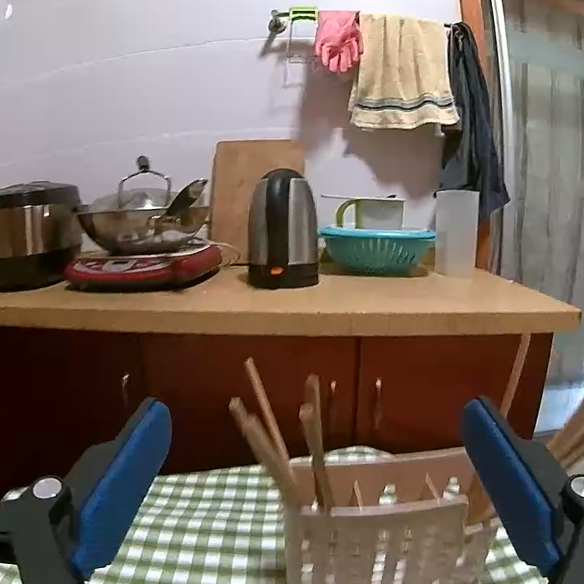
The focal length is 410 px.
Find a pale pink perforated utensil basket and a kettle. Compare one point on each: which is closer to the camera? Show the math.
Pale pink perforated utensil basket: pixel (398, 539), depth: about 26.3 cm
Kettle: pixel (283, 223), depth: about 75.9 cm
Compare the depths: 26.3 < 75.9
Answer: pale pink perforated utensil basket
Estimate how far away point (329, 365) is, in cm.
65.8
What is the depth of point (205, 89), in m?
1.083
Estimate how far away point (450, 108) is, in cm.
100.5
